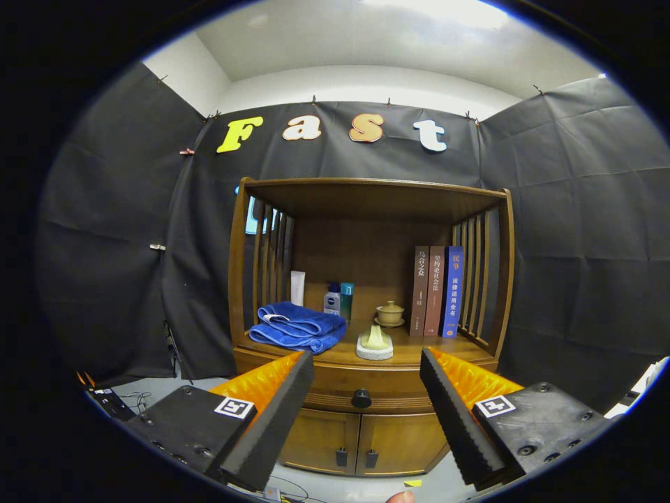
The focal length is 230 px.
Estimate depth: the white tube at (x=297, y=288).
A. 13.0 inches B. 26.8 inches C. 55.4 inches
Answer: B.
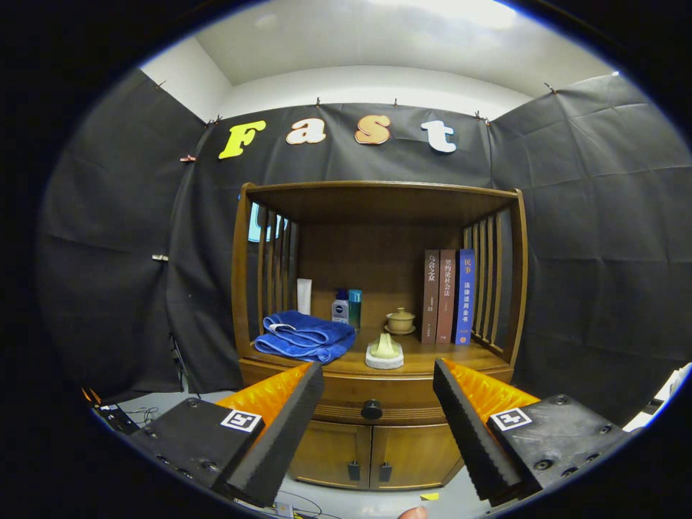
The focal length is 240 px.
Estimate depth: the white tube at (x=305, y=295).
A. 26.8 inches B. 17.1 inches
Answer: A.
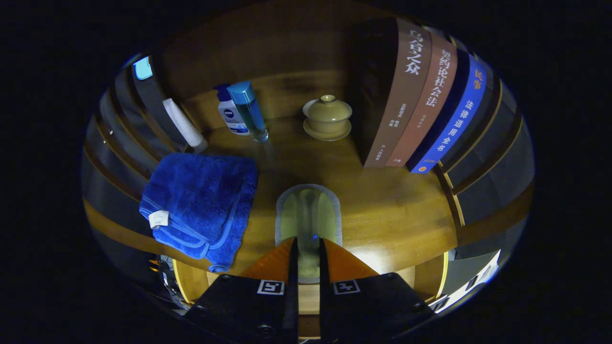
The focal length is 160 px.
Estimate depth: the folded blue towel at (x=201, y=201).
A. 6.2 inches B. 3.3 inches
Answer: A.
